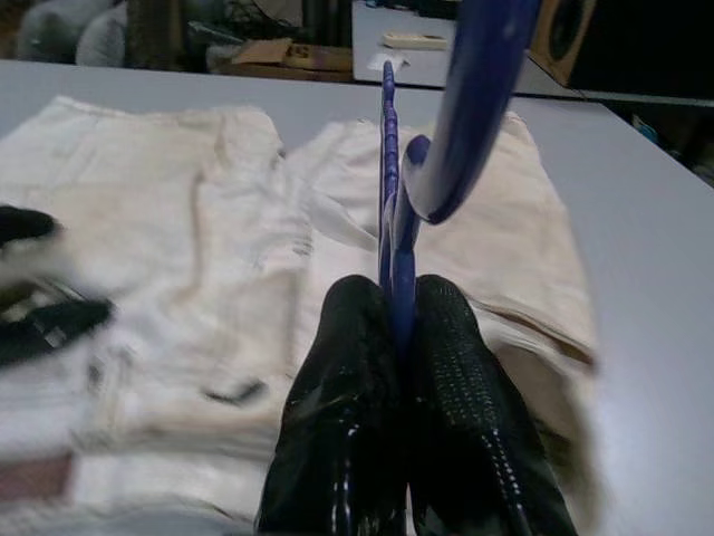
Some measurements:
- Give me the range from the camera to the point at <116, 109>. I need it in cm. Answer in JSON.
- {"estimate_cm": 53.3}
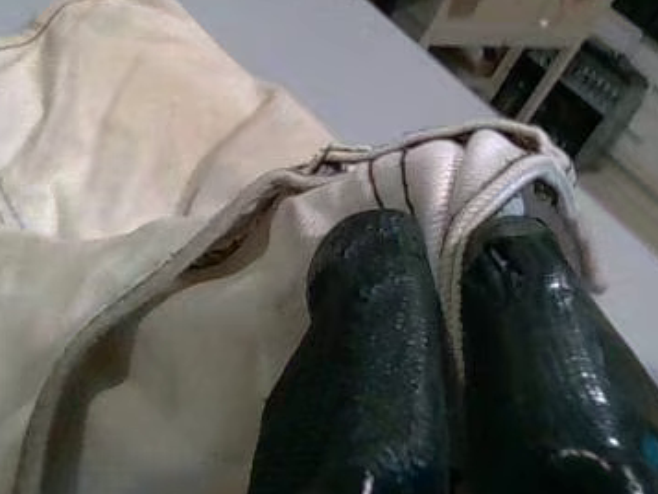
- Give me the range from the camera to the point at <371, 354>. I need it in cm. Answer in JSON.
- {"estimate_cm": 6.6}
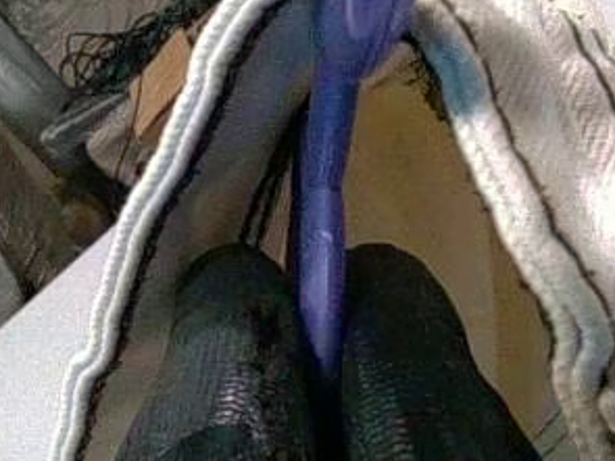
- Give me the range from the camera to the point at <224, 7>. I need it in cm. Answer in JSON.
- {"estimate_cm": 7.9}
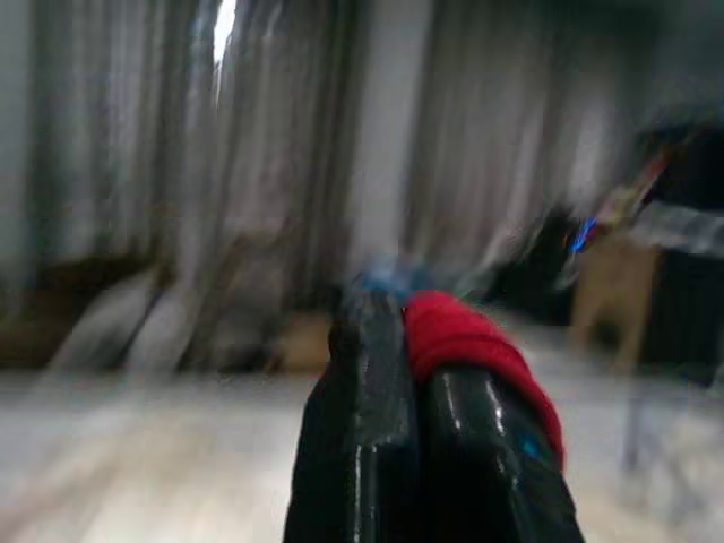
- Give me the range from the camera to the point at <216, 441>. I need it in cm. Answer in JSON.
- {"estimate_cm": 60.5}
